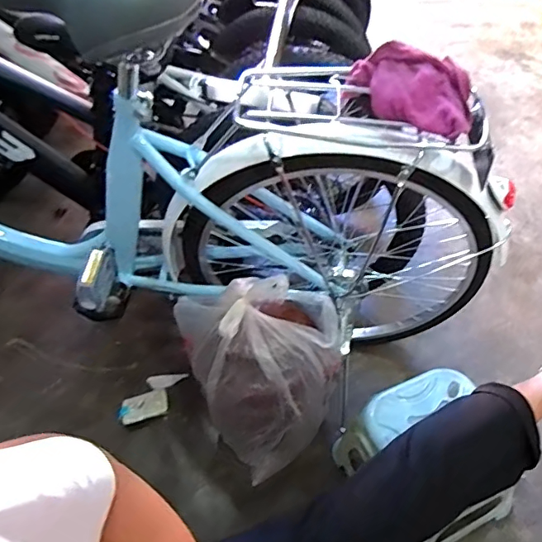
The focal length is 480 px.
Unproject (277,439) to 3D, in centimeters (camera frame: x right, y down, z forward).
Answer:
(1.5, 28.5, 80.7)

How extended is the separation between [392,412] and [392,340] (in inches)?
12.66

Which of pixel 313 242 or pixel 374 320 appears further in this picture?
pixel 374 320

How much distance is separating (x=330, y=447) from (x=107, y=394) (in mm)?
494

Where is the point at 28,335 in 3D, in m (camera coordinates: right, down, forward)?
(-0.565, 0.165, 1.282)

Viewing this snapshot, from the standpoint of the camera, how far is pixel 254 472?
92.0 centimetres

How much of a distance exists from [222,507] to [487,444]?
1.749ft

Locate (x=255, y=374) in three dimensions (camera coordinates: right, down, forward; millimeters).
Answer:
(-19, 166, 769)

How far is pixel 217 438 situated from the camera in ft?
3.14

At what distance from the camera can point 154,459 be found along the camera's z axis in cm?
99.4

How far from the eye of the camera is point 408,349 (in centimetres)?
109.0

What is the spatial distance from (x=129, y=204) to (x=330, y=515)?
0.57 metres

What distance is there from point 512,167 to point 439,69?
1.15 m

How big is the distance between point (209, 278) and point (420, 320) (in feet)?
1.51

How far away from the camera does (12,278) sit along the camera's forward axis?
1.38 meters

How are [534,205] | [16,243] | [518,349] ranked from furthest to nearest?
[534,205], [518,349], [16,243]

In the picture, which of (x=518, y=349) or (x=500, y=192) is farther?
(x=518, y=349)

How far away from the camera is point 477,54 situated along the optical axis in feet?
7.12

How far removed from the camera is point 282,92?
2.449 ft

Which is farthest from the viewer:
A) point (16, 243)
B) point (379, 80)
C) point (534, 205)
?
point (534, 205)

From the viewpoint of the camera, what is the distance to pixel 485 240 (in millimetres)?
796

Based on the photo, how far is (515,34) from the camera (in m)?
2.34
